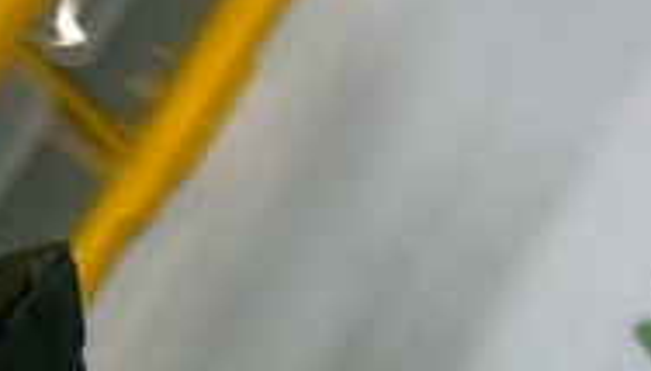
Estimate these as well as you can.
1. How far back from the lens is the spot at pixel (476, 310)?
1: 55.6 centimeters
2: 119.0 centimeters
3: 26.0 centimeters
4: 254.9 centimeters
3
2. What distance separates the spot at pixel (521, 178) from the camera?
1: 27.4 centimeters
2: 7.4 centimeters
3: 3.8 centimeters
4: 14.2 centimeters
1
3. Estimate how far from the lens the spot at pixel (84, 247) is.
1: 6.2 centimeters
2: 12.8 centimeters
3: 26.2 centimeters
3
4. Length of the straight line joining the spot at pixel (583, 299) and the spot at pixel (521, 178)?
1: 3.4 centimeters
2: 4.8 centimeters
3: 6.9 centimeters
2
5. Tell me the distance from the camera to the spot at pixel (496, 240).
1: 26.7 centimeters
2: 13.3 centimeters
1
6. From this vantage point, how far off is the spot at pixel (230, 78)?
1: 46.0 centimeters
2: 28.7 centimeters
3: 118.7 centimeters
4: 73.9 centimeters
2
